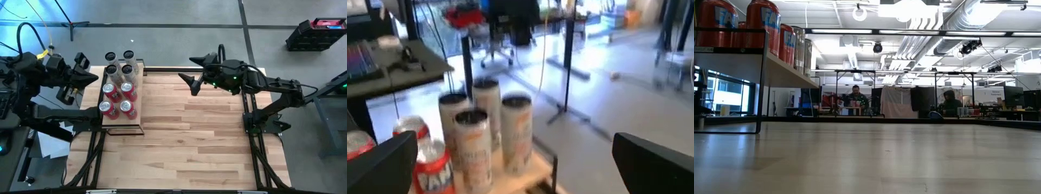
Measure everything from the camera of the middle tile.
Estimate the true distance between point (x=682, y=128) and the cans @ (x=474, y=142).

Close to 248.2 centimeters.

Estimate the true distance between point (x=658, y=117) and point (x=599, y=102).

Close to 54.2 centimeters.

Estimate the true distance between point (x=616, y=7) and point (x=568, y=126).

Close to 372.7 centimeters.

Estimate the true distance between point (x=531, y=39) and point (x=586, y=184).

Close to 285.7 centimeters.

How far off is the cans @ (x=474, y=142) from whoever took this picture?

It's roughly 42.0 centimeters from the lens.

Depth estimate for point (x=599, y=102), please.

The depth is 284.2 centimeters.

